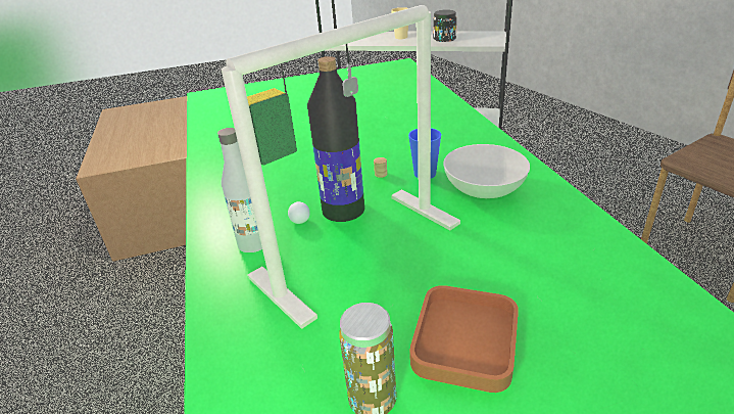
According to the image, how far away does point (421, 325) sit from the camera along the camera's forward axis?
0.720m

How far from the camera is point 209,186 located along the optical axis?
1134 millimetres

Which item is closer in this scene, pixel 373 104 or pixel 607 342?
pixel 607 342

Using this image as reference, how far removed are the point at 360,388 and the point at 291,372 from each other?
0.469 ft

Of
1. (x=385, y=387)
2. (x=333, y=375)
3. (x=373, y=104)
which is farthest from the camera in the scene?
(x=373, y=104)

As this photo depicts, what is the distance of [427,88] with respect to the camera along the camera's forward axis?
0.841m

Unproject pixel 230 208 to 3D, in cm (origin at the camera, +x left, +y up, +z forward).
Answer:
(23.8, -0.1, 87.8)

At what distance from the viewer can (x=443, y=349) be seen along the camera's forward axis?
2.328 ft

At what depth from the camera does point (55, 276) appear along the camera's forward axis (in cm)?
236.3

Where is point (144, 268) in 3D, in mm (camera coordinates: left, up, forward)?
(1037, -285, 2366)

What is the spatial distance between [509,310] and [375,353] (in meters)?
0.281

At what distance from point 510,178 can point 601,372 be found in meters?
0.480

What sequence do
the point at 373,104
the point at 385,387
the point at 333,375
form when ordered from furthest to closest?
the point at 373,104, the point at 333,375, the point at 385,387

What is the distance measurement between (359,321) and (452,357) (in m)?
0.196

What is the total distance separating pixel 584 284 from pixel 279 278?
0.487m

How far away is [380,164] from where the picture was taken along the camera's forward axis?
1097 millimetres

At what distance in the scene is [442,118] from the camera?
1.357m

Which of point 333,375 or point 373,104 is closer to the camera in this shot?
point 333,375

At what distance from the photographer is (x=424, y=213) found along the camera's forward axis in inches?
38.38

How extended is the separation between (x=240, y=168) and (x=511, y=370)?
0.525 m

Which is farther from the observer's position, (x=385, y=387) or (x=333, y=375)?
(x=333, y=375)

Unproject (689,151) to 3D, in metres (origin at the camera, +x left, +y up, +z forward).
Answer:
(-1.331, 0.227, 2.014)

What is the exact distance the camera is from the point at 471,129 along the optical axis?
4.227 ft
